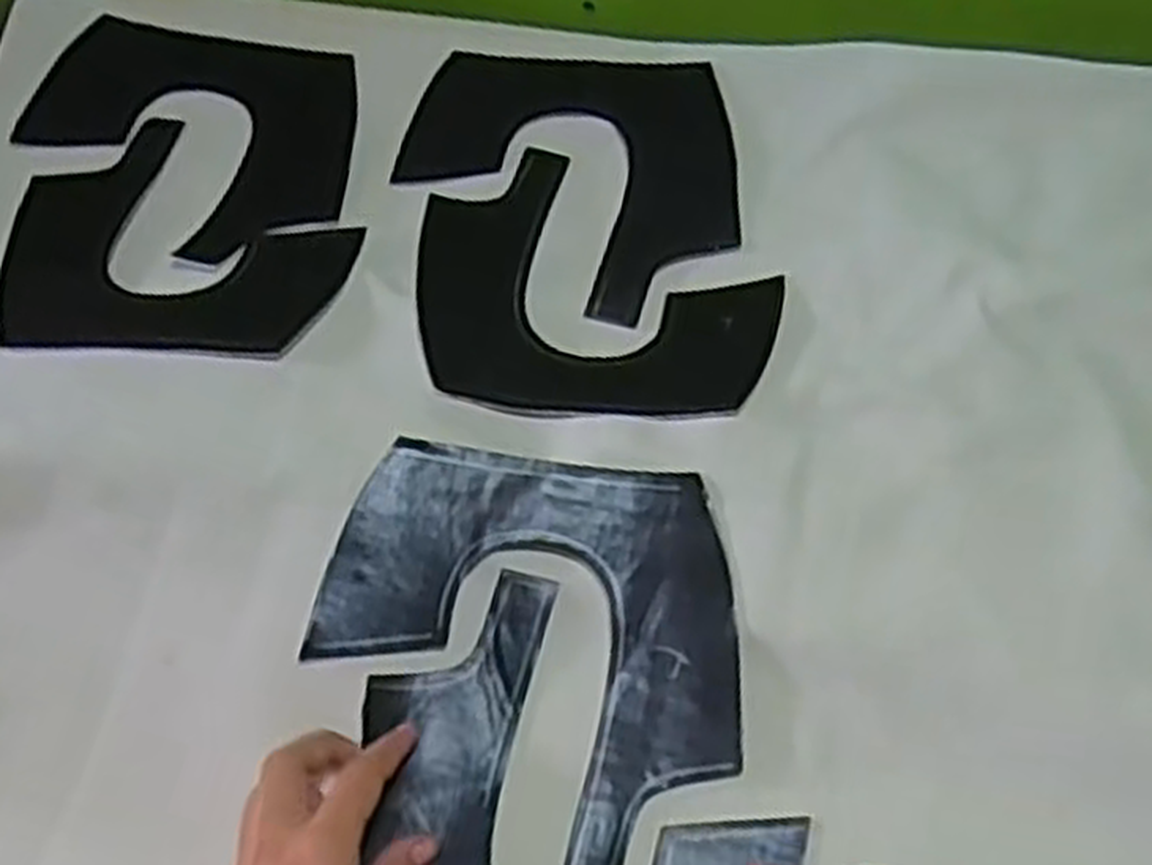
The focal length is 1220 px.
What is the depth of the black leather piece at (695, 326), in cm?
61.4
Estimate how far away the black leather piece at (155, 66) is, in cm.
67.4
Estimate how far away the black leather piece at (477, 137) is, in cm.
65.4
